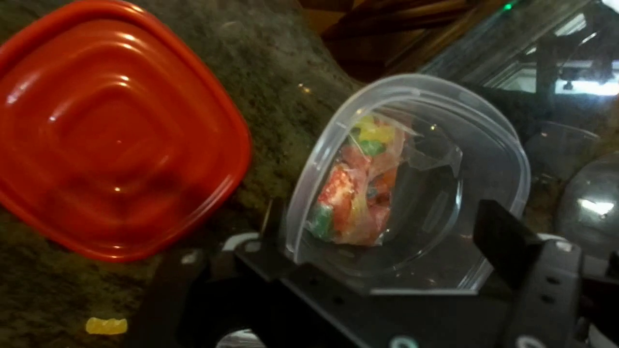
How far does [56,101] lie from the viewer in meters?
0.223

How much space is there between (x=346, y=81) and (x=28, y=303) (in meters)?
0.295

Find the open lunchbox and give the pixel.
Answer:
[435, 212]

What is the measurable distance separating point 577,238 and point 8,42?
1.658 ft

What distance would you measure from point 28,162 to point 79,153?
1.14 inches

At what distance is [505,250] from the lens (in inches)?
5.34

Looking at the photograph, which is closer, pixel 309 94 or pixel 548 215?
pixel 309 94

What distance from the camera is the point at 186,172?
0.258 metres

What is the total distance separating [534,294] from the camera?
3.41 inches

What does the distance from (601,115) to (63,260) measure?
493mm

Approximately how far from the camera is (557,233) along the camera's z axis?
0.381m

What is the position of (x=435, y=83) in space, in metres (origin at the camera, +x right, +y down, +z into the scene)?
(0.070, -0.052, 0.203)

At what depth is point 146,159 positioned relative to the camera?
9.79 inches

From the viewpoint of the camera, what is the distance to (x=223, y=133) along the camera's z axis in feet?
0.833

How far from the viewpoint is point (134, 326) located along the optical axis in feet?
0.270

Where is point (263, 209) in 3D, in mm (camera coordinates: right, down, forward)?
(-40, 28, 292)

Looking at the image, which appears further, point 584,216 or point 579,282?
point 584,216

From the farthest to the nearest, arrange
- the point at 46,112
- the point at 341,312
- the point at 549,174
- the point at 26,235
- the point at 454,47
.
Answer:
the point at 549,174 > the point at 454,47 > the point at 26,235 > the point at 46,112 > the point at 341,312
